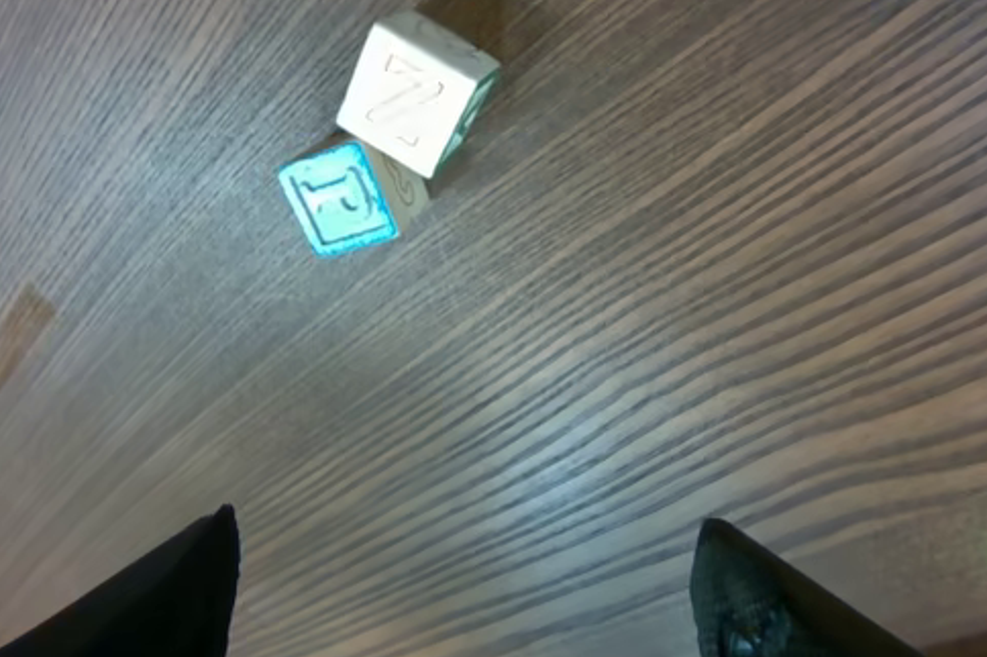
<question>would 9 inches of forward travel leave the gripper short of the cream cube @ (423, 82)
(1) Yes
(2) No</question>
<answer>(2)</answer>
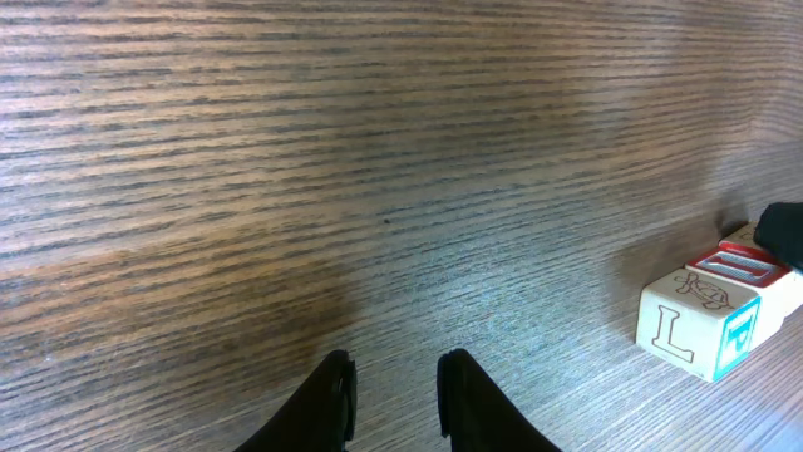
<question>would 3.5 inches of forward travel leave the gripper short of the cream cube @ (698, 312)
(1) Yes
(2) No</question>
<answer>(2)</answer>
